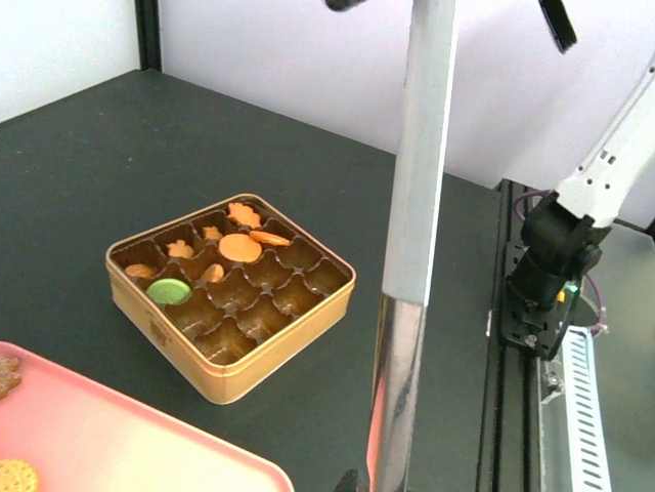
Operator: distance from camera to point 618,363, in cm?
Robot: 50.2 cm.
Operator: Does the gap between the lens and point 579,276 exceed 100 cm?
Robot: No.
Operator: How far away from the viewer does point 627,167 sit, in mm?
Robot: 411 mm.
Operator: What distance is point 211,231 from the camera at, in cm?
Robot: 50.4 cm.
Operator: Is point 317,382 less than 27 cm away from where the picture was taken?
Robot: No.
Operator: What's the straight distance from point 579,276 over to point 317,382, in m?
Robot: 0.310 m.
